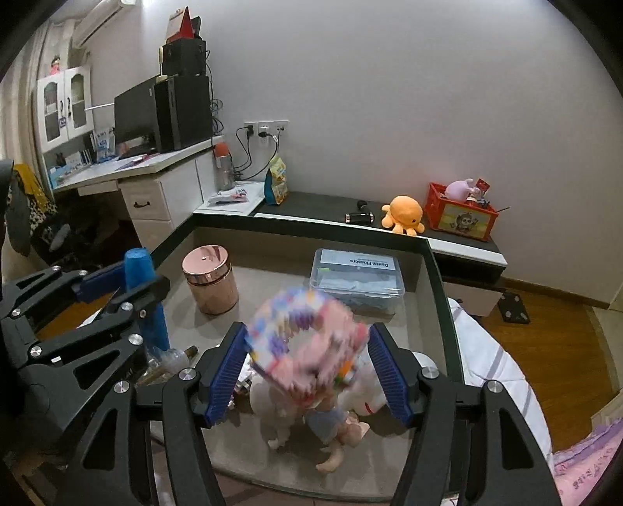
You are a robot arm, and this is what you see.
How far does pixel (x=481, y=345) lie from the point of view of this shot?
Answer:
182 millimeters
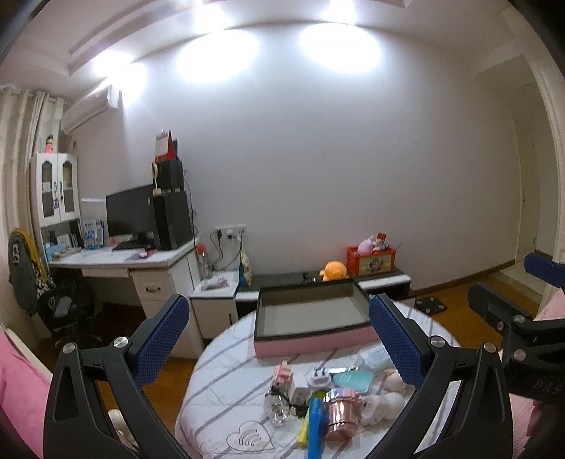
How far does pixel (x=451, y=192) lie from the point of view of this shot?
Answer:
1467 millimeters
